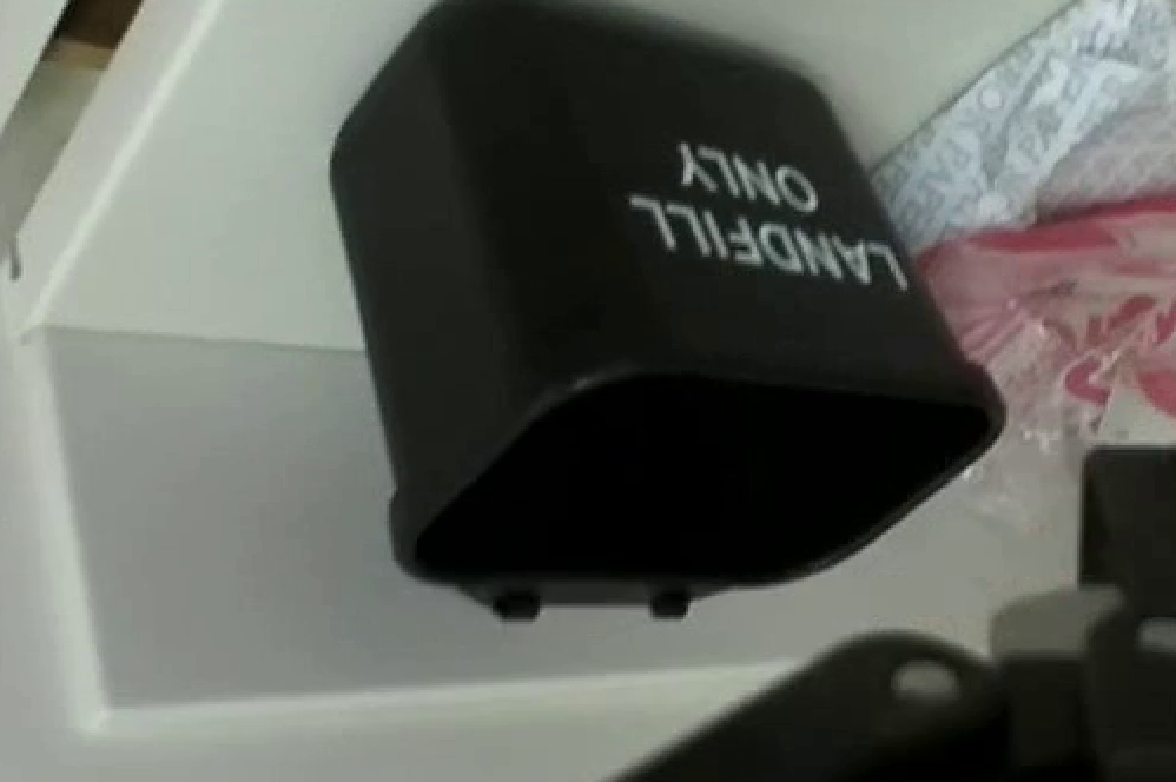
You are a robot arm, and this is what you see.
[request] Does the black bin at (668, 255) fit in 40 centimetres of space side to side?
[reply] Yep.
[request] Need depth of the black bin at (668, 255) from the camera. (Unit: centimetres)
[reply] Roughly 49.4 centimetres from the viewpoint.
